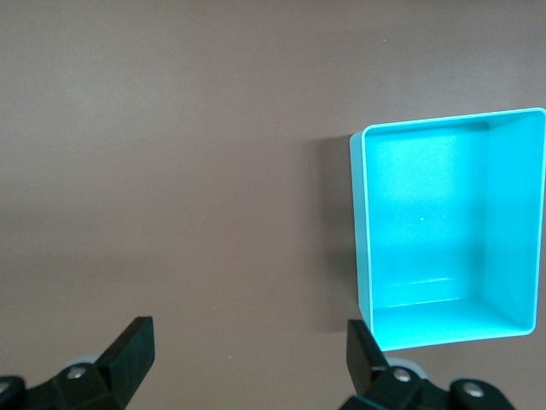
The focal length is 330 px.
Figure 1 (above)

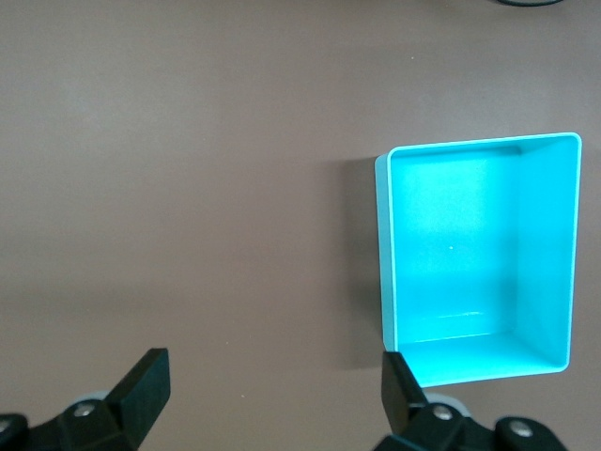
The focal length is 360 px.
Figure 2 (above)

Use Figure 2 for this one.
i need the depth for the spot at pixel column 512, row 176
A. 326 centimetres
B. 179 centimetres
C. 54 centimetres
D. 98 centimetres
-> C
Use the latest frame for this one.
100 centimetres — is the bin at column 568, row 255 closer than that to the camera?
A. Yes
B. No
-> A
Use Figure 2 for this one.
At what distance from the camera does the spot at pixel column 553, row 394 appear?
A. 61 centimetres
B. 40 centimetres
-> A
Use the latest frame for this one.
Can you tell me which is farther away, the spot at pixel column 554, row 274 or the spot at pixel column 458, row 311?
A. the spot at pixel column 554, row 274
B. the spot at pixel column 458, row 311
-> B
